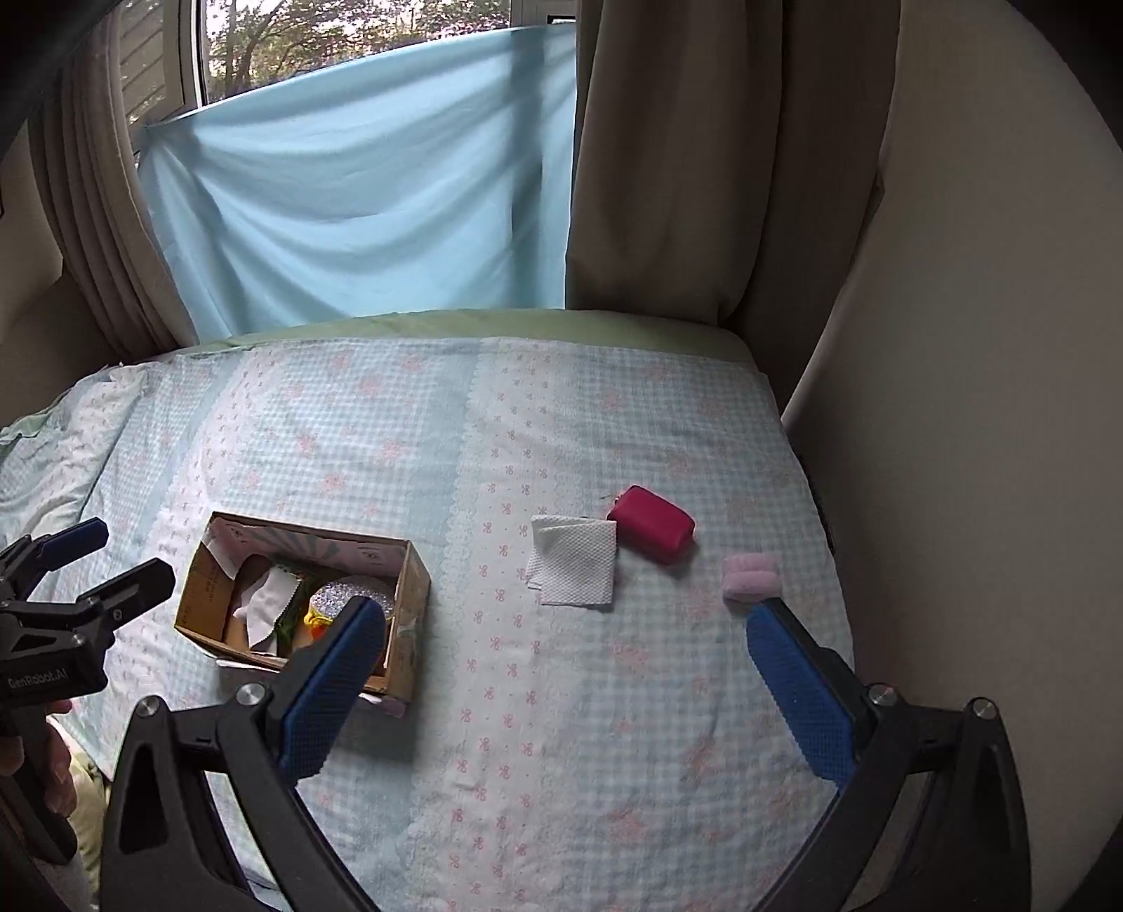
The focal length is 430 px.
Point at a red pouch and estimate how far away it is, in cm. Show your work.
Position in the image: (653, 523)
Opposite edges: (612, 505), (689, 546)
Span in pixels = sqrt((689 - 612)**2 + (546 - 505)**2) = 87 px
Physical span ~ 11.0 cm
Distance from the camera = focal length * physical span / span in pixels = 430 * 11.0 / 87 = 54.4 cm
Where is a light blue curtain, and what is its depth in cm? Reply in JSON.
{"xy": [366, 197], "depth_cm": 79.4}
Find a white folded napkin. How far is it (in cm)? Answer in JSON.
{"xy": [576, 560], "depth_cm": 51.0}
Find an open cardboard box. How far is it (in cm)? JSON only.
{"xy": [415, 583], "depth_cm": 45.2}
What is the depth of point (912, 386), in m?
0.51
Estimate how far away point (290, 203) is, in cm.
76.3
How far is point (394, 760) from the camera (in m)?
0.38
